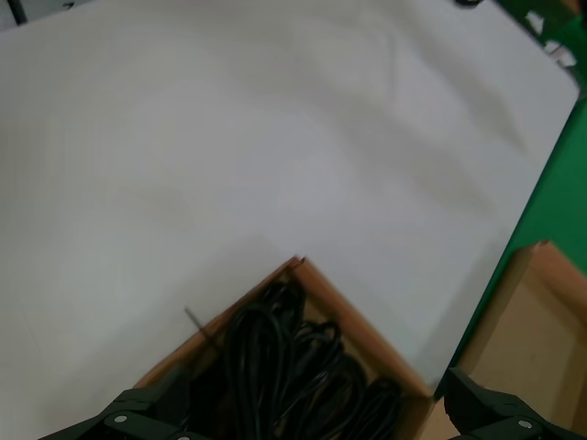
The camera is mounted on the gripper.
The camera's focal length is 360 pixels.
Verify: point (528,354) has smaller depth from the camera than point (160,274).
No.
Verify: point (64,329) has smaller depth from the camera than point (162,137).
Yes.
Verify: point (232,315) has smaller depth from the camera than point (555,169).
Yes.
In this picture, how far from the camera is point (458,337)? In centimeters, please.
43.1
